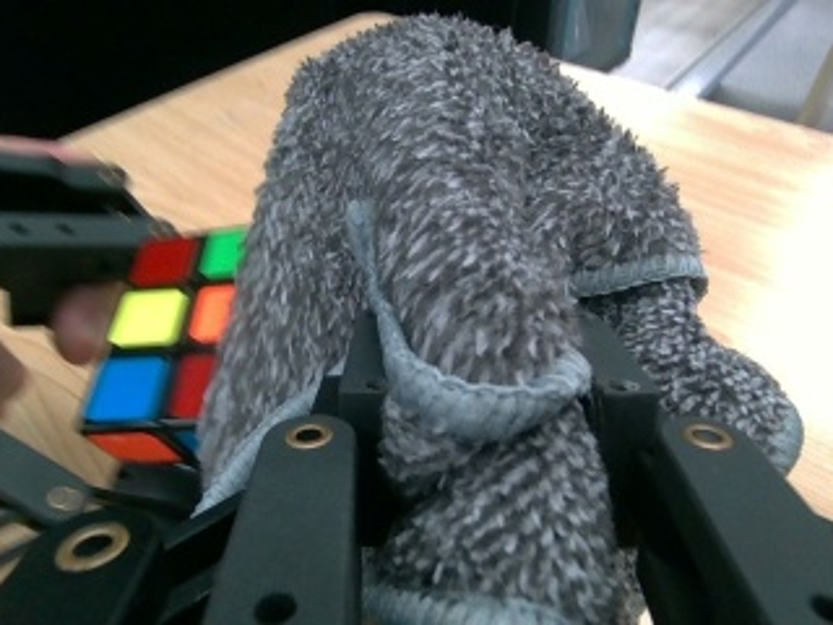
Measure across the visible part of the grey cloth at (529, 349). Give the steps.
True size ~ 9.5 cm
Endpoints: (241, 277), (799, 418)
Apparent size = sqrt((799 - 241)**2 + (418 - 277)**2) = 576 px
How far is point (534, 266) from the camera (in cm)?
7.8
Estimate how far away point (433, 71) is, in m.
0.101
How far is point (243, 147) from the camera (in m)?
0.422
